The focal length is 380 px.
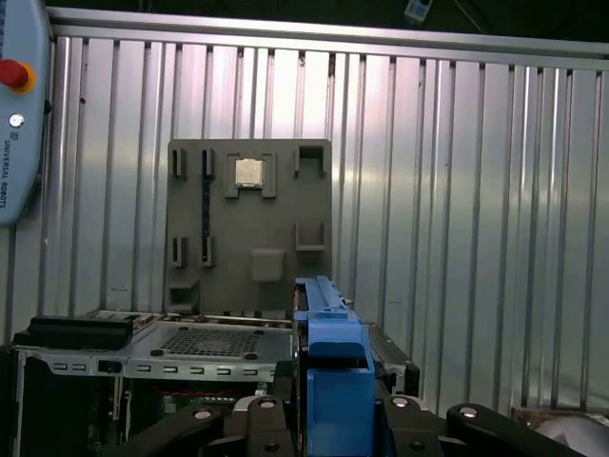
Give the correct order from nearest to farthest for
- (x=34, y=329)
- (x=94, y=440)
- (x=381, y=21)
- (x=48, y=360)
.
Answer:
(x=48, y=360), (x=34, y=329), (x=94, y=440), (x=381, y=21)

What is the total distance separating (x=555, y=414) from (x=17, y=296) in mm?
717

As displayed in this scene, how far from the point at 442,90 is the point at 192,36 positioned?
0.335m

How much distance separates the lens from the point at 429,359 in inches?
19.50

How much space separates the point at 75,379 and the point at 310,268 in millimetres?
304

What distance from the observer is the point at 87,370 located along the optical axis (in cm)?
30.9

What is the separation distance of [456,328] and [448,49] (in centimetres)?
36.9

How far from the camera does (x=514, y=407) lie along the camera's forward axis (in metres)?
0.496

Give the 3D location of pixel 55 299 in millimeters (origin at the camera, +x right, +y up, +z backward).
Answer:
(-317, -86, -481)

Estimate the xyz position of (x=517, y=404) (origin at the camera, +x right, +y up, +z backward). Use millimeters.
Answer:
(287, -229, -498)

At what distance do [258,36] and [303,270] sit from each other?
314mm

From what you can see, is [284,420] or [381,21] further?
[381,21]

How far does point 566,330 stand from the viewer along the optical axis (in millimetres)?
501

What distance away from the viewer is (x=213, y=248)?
1.571 ft

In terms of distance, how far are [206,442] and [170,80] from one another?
484 mm

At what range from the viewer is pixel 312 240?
1.581 feet

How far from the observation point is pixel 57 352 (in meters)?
0.314

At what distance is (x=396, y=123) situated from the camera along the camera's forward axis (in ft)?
1.627

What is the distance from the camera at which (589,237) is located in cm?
50.3

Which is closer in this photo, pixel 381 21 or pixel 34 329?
pixel 34 329

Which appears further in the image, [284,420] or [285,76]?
[285,76]

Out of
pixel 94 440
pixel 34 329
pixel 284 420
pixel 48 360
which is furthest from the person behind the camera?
pixel 94 440

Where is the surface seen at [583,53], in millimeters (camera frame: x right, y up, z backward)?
(380, 242, -504)
